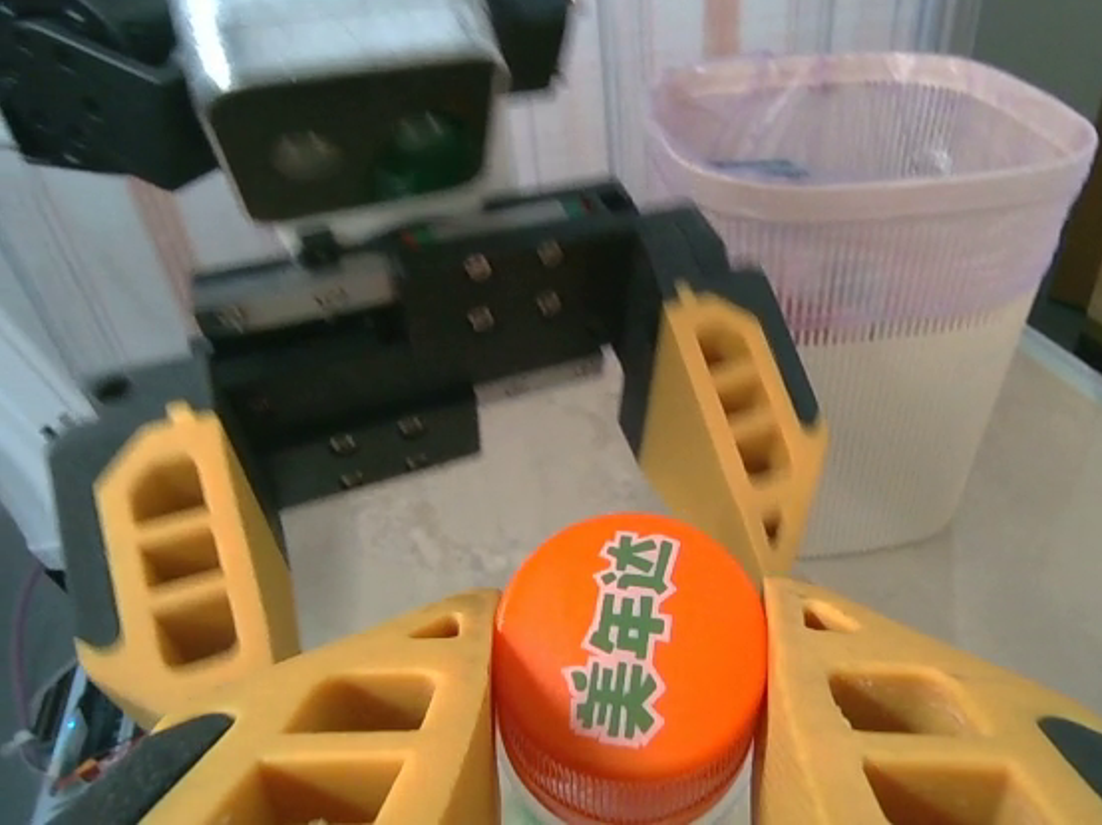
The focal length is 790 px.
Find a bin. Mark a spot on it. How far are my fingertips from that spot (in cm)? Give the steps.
Where the fingertips would meet: at (633, 625), depth ≈ 9.4 cm
Bin: at (900, 187), depth ≈ 38.6 cm
Forward = object depth - fingertip depth = 38.6 - 9.4 = 29.2 cm
Right of the fingertips ≈ 13.4 cm
Down from the fingertips ≈ -11.1 cm
Distance = √(forward² + right² + down²) = √(29.2² + 13.4² + (-11.1)²) = 34.0 cm
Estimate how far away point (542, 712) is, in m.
0.075
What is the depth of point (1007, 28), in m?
2.562
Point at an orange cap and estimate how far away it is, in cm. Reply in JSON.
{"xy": [629, 625], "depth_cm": 8.0}
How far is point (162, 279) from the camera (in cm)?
69.6
